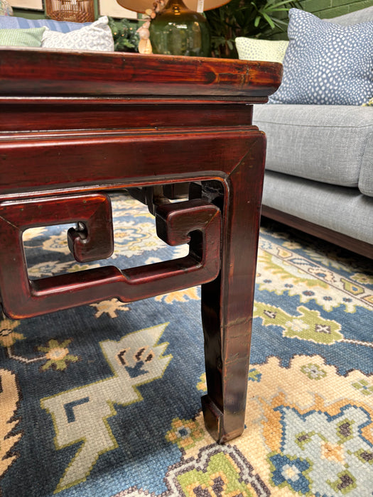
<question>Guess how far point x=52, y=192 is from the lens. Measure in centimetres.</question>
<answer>Approximately 82.8 centimetres</answer>
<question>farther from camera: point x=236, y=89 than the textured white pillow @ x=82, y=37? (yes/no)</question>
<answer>No</answer>
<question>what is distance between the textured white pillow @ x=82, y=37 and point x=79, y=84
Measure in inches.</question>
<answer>Approximately 93.4 inches</answer>
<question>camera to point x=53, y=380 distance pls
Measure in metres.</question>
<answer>Approximately 1.293 metres</answer>
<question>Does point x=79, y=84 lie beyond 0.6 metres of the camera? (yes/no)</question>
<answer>Yes</answer>
